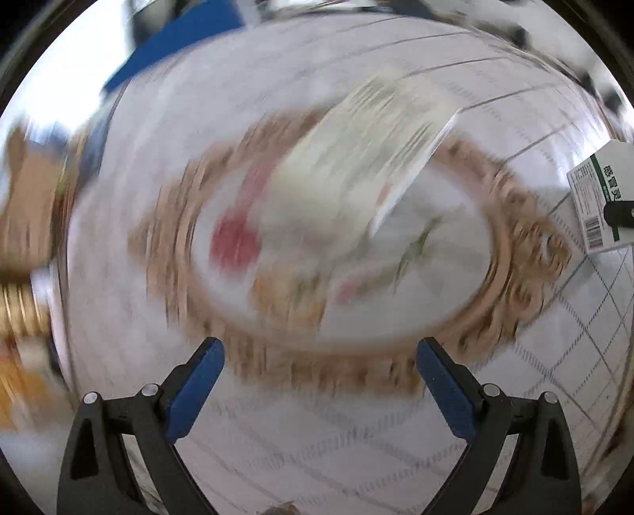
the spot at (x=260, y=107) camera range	219 mm
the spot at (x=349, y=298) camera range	180 mm
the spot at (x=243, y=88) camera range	229 mm
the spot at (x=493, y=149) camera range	149 mm
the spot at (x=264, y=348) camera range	185 mm
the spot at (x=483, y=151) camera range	151 mm
